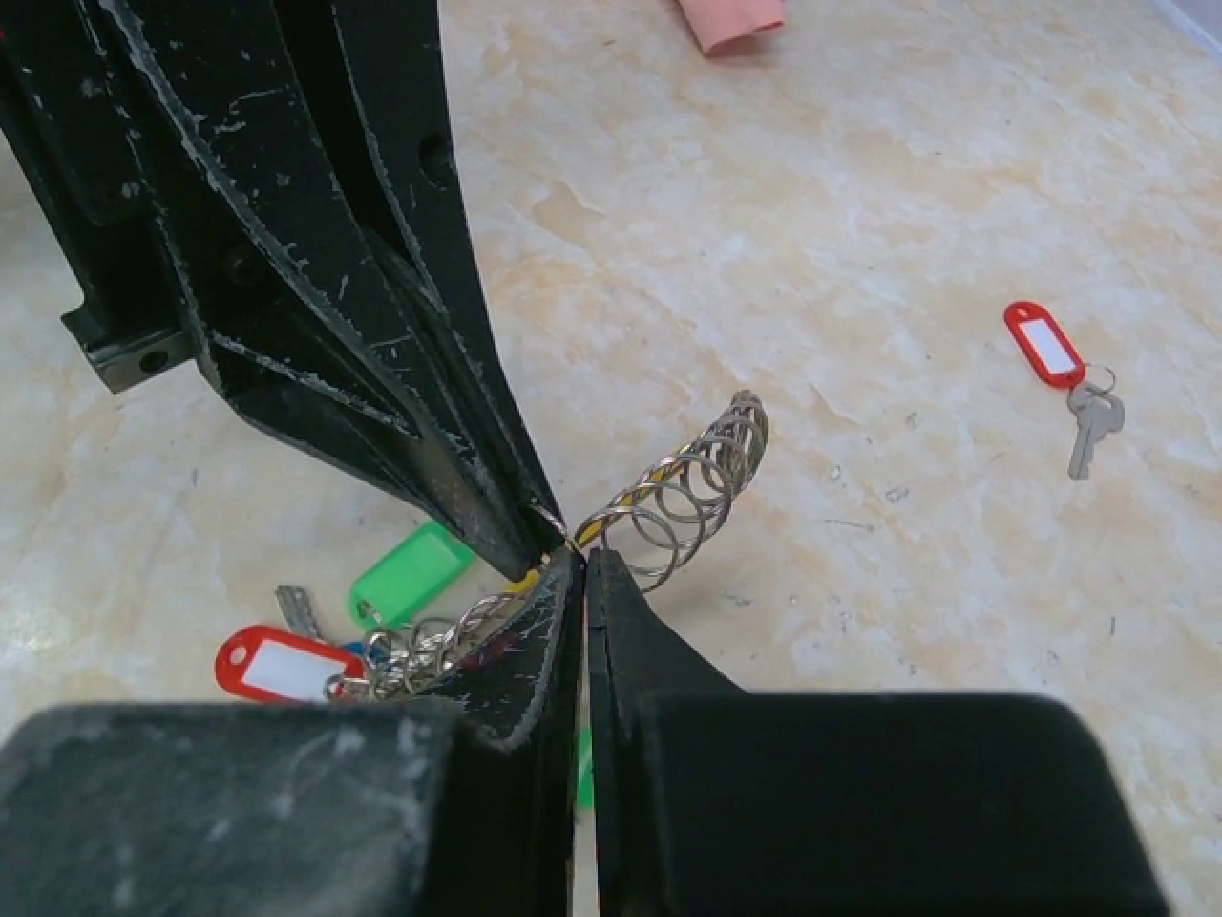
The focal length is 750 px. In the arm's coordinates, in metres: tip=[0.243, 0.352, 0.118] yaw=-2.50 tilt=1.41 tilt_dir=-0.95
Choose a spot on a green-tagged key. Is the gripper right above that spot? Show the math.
Green-tagged key: at (405, 581)
Spot straight below the gripper: (548, 695)
Offset right in the picture ≈ -0.048 m
Offset up in the picture ≈ 0.033 m
Picture right, in the arm's axes = (cos(yaw), sin(yaw)) = (cos(-2.50), sin(-2.50)) = (-0.801, -0.598)
Picture up, in the arm's axes = (-sin(yaw), cos(yaw)) = (0.598, -0.801)
Move = offset right × picture right + offset up × picture up = -0.048 × (-0.801, -0.598) + 0.033 × (0.598, -0.801) = (0.058, 0.002) m
Target = tip + move = (0.243, 0.352) + (0.058, 0.002) = (0.301, 0.354) m
Length of the move = √(0.058² + 0.002²) = 0.058 m
Lined up (within 0.02 m)? 0.058 ≥ 0.02, so no
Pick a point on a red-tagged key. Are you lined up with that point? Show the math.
Red-tagged key: at (1033, 325)
Spot straight below the gripper: (548, 695)
Offset right in the picture ≈ 0.215 m
Offset up in the picture ≈ 0.170 m
Picture right, in the arm's axes = (cos(yaw), sin(yaw)) = (cos(-2.50), sin(-2.50)) = (-0.801, -0.598)
Picture up, in the arm's axes = (-sin(yaw), cos(yaw)) = (0.598, -0.801)
Move = offset right × picture right + offset up × picture up = 0.215 × (-0.801, -0.598) + 0.170 × (0.598, -0.801) = (-0.071, -0.265) m
Target = tip + move = (0.243, 0.352) + (-0.071, -0.265) = (0.172, 0.087) m
Length of the move = √((-0.071)² + (-0.265)²) = 0.274 m
Lined up (within 0.02 m)? 0.274 ≥ 0.02, so no
